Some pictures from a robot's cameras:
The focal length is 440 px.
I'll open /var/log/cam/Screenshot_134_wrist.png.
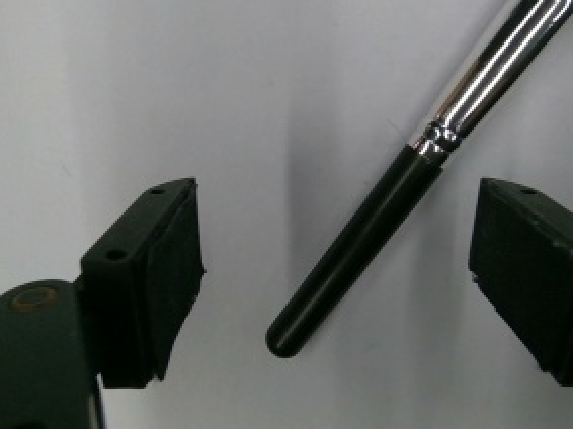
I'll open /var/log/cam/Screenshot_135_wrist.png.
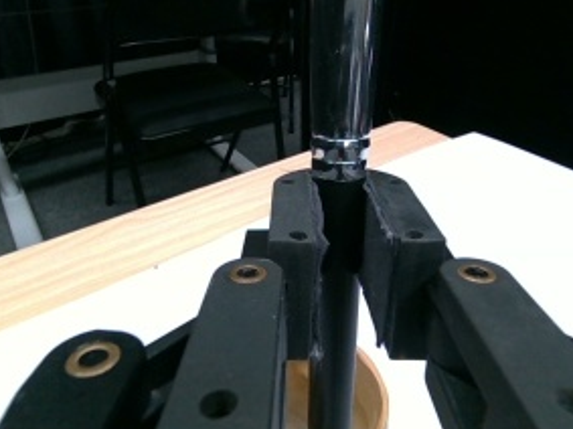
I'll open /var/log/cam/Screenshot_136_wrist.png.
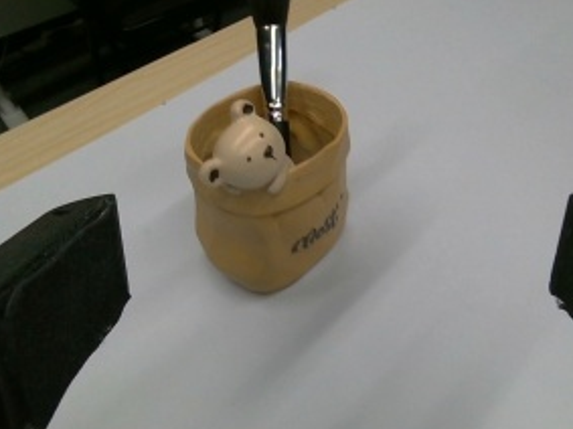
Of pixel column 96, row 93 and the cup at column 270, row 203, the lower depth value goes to the cup at column 270, row 203.
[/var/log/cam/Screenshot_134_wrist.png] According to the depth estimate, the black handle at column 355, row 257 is 4.8 inches from the camera.
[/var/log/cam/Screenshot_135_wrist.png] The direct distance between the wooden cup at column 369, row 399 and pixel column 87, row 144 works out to 74.1 inches.
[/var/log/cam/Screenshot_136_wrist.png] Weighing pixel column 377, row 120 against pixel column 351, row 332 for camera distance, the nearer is pixel column 351, row 332.
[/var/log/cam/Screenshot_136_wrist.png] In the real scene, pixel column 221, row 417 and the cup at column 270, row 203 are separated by 3.8 inches, point to point.
